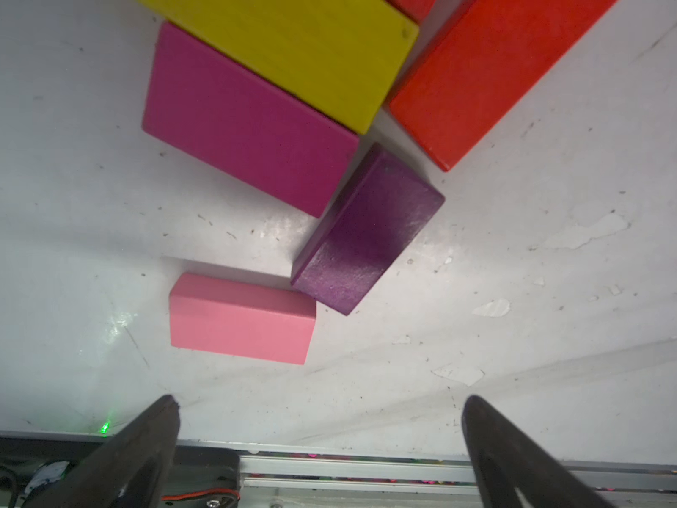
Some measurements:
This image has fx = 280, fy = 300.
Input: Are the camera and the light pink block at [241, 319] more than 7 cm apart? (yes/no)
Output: Yes
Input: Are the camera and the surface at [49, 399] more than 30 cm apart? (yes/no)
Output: No
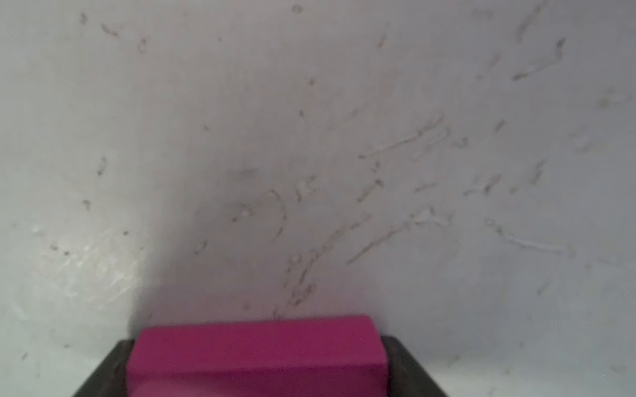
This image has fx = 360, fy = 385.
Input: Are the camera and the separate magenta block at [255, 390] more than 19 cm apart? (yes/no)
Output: No
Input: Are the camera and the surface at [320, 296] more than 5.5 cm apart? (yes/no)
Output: Yes
